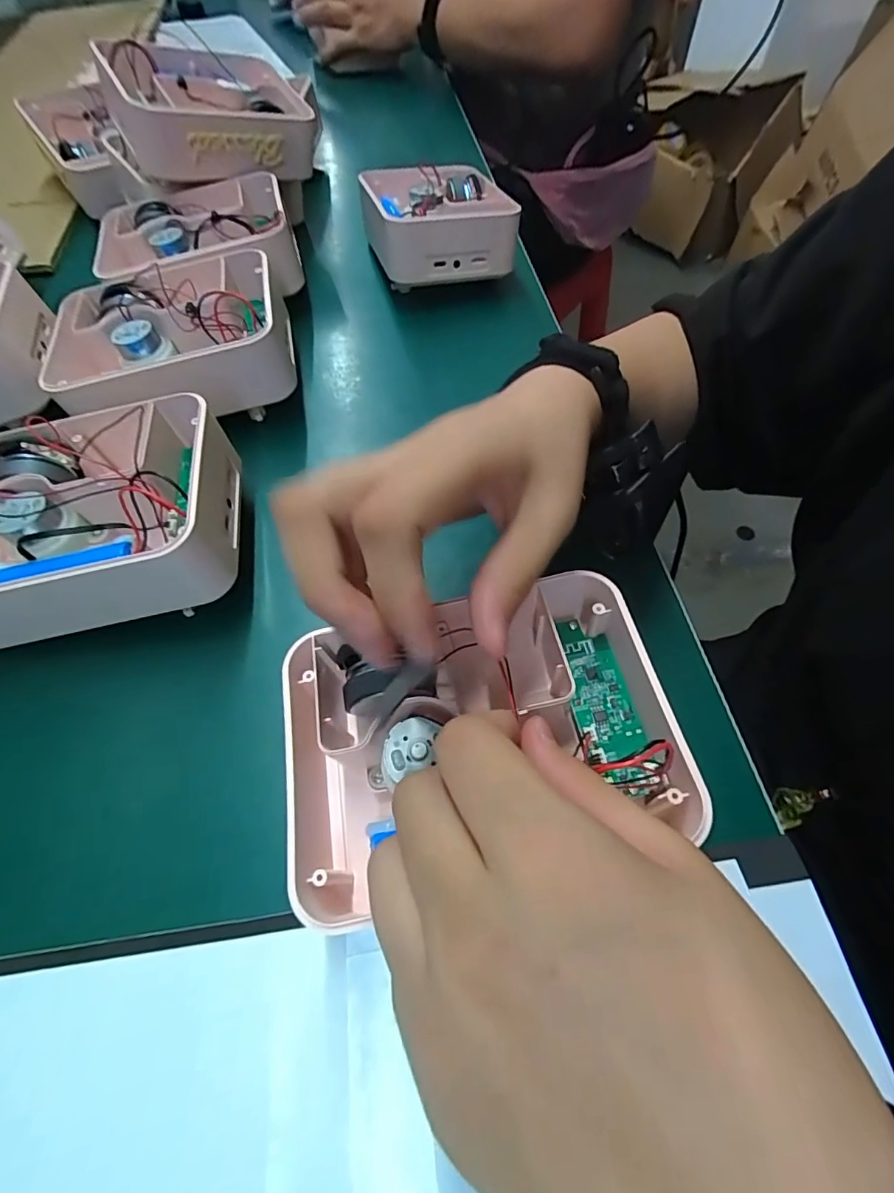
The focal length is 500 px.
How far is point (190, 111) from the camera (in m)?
0.350
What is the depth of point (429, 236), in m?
0.368
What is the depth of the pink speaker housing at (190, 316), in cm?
29.1
